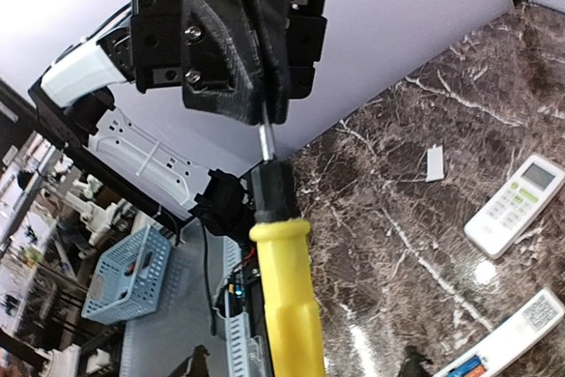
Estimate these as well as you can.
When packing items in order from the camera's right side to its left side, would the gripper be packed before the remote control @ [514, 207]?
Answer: no
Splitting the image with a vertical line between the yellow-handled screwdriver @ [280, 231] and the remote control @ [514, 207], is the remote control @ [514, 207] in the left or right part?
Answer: right
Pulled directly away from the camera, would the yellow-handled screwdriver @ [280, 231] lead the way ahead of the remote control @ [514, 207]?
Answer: no
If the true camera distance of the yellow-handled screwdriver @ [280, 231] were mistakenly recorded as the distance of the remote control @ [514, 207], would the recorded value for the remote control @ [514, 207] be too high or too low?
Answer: too low
